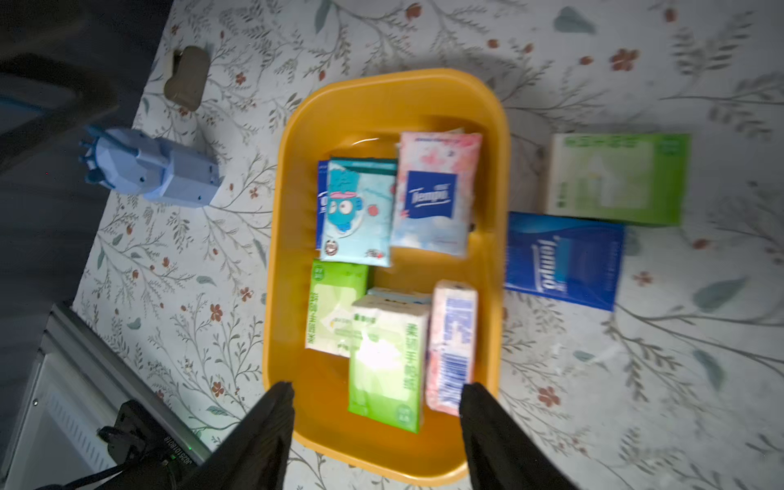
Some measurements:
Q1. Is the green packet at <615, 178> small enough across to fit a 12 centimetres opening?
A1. yes

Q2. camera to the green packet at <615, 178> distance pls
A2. 17.5 centimetres

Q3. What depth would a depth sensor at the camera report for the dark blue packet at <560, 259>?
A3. 18.2 centimetres

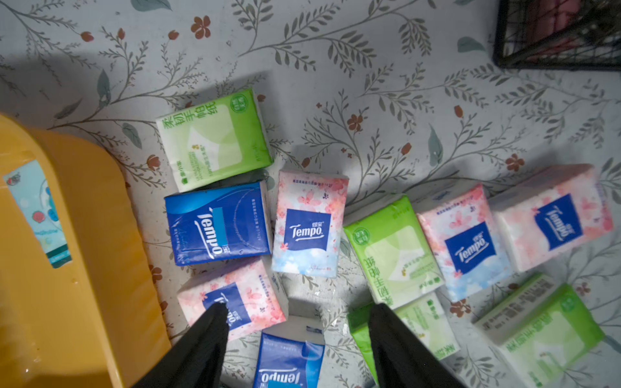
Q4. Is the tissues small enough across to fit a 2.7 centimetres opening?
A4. no

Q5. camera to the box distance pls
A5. 14.6 centimetres

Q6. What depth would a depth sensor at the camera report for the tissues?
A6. 16.6 centimetres

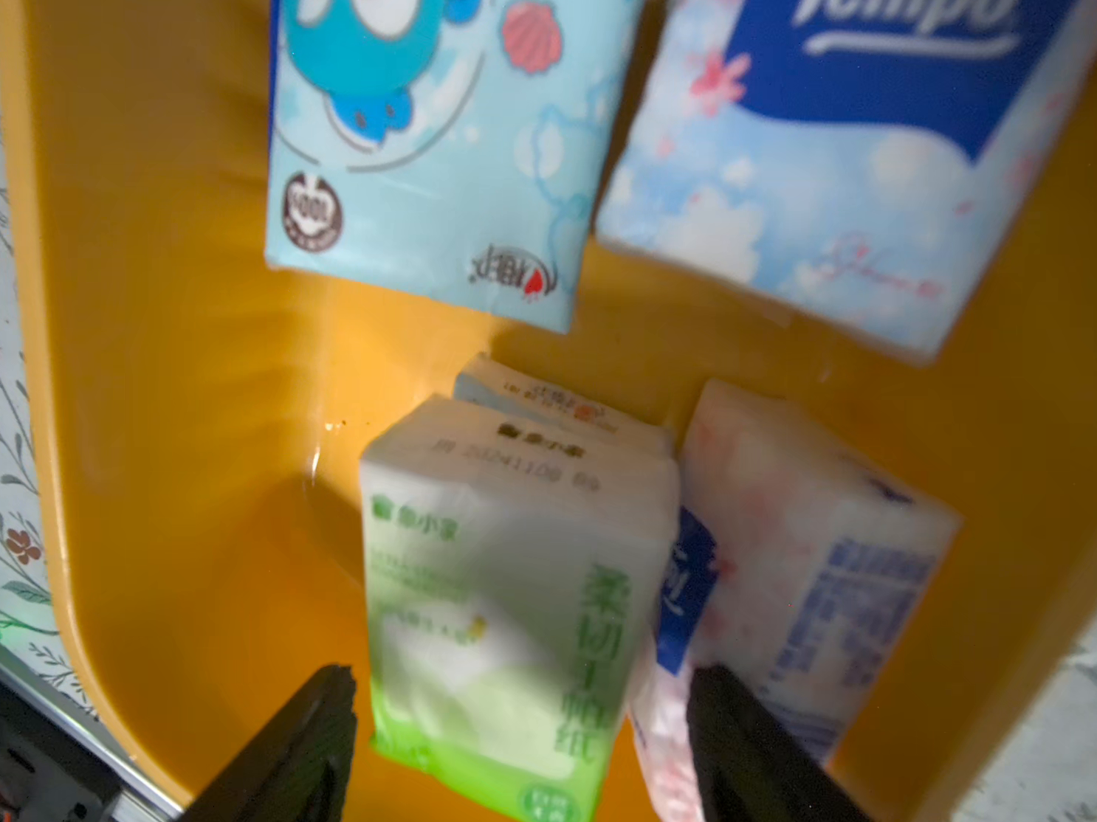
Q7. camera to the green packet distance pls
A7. 8.7 centimetres

